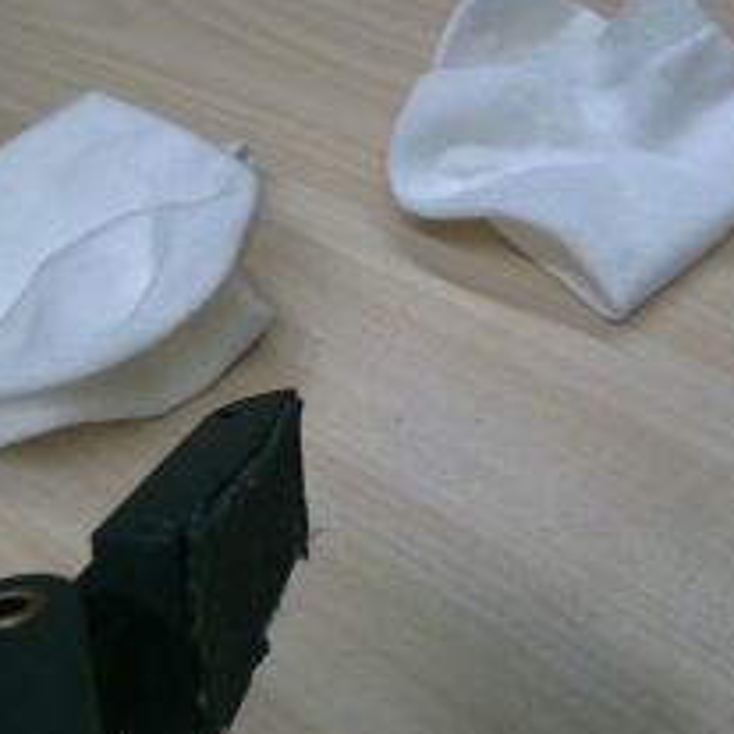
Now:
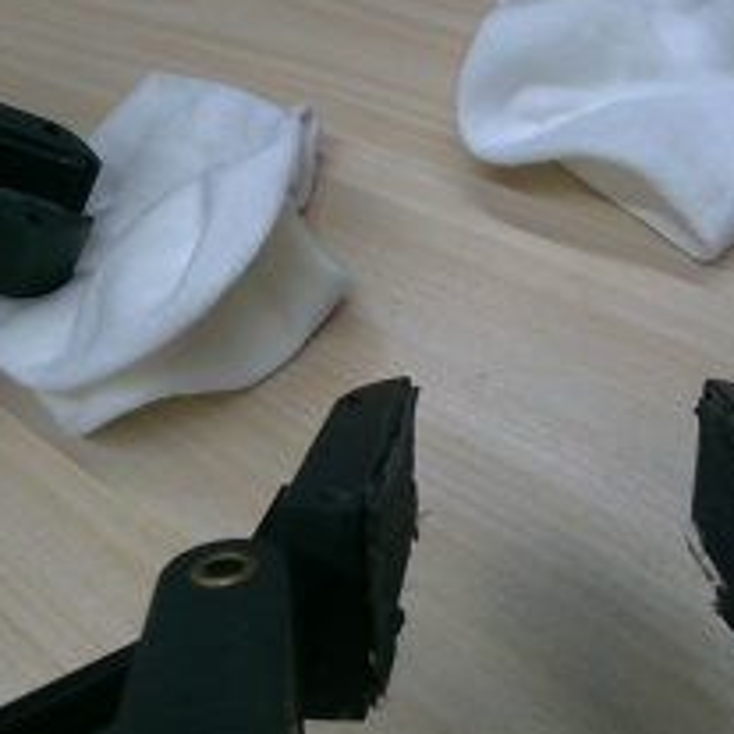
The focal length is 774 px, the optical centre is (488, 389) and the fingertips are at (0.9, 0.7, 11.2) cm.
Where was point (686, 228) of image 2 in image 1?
[597, 290]
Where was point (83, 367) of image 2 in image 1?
[11, 378]
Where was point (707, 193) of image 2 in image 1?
[617, 258]
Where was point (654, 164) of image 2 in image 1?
[570, 228]
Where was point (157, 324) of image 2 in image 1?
[107, 348]
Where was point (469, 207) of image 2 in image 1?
[394, 254]
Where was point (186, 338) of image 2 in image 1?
[129, 364]
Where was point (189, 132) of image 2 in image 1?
[135, 162]
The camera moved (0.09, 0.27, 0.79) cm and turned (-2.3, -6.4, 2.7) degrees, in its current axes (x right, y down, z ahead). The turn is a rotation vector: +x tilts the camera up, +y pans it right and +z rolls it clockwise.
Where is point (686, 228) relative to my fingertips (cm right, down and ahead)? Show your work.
Match in image 1: (597, 290)
Lens distortion: small
With the camera's turn undone = (597, 290) rotated by (2.3, 6.4, -2.7) degrees = (682, 248)
Shift in y = 248 - 228 = 20 px
Pixels from centre = 248 - 389 = -141 px
Depth = (focal length * move down - pixels from centre * move ahead) / shift = (774 * 0.27 - (-141) * 0.79) / 20 = (208.98 - (-111.39)) / 20 = 320.37 / 20 = 16.0 cm
Right of the camera = (x - centre x) * depth / focal length = (686 - 488) * 16.0 / 774 = 4.1 cm
Down from the camera = (y - centre y) * depth / focal length = (228 - 389) * 16.0 / 774 = -3.3 cm
Offset = (right, down, depth) - fingertips = (4.1, -3.3, 16.0) - (0.9, 0.7, 11.2) = (3.2, -4.0, 4.8) cm
Between the fingers? no
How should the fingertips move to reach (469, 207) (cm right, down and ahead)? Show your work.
Match in image 1: (394, 254)
Lens distortion: small
With the camera's turn undone = (394, 254) rotated by (2.3, 6.4, -2.7) degrees = (474, 225)
Shift in y = 225 - 207 = 18 px
Pixels from centre = 225 - 389 = -164 px
Depth = (focal length * move down - pixels from centre * move ahead) / shift = (774 * 0.27 - (-164) * 0.79) / 18 = (208.98 - (-129.56)) / 18 = 338.54 / 18 = 18.8 cm
Right of the camera = (x - centre x) * depth / focal length = (469 - 488) * 18.8 / 774 = -0.5 cm
Down from the camera = (y - centre y) * depth / focal length = (207 - 389) * 18.8 / 774 = -4.4 cm
Offset = (right, down, depth) - fingertips = (-0.5, -4.4, 18.8) - (0.9, 0.7, 11.2) = (-1.4, -5.1, 7.6) cm
Between the fingers? no
